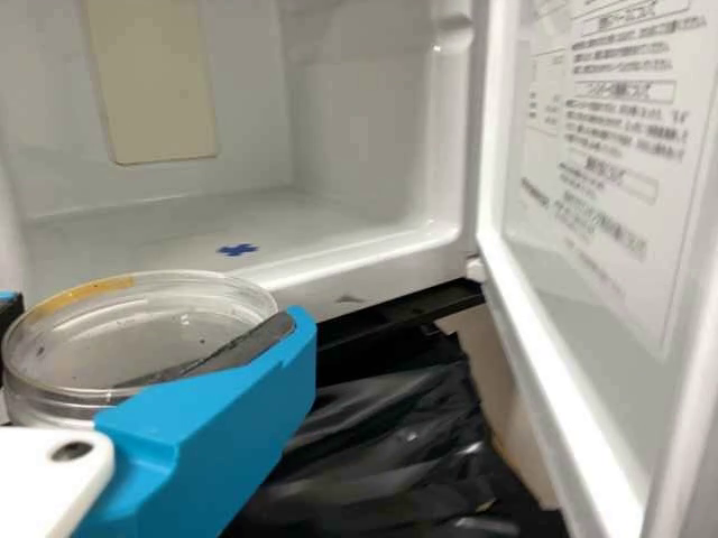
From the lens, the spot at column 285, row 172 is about 53.6 cm away.
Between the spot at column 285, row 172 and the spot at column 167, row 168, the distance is 11.6 cm.
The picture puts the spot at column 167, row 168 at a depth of 48.7 cm.
